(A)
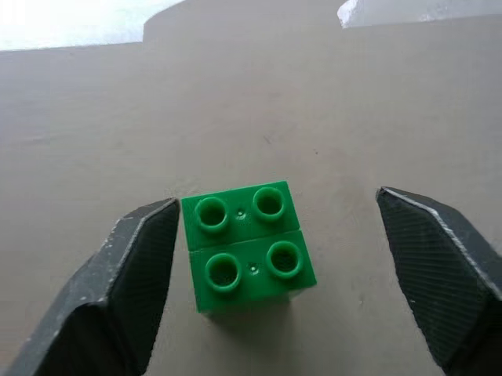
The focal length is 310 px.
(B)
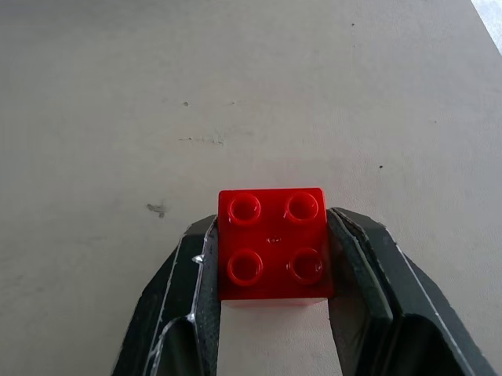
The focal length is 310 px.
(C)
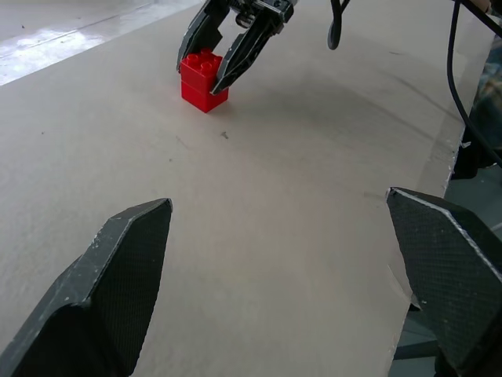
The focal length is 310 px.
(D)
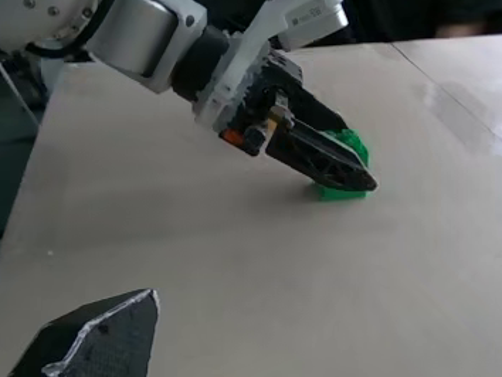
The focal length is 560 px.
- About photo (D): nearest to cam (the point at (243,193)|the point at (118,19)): point at (118,19)
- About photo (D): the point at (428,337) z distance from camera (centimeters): 27.8
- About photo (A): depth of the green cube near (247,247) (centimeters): 9.4
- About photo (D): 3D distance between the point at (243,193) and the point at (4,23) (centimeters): 17.9
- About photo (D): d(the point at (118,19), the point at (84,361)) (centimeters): 29.3
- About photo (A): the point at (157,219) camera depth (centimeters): 8.3
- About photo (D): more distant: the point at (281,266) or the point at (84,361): point at (281,266)
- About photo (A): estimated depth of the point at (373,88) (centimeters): 17.6
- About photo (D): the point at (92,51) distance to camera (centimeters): 34.3
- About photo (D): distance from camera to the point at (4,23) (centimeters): 32.4
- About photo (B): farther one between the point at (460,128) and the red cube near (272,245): point at (460,128)
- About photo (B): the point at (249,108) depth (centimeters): 13.9
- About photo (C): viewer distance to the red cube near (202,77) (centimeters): 24.7
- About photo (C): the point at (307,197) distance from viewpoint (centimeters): 22.2
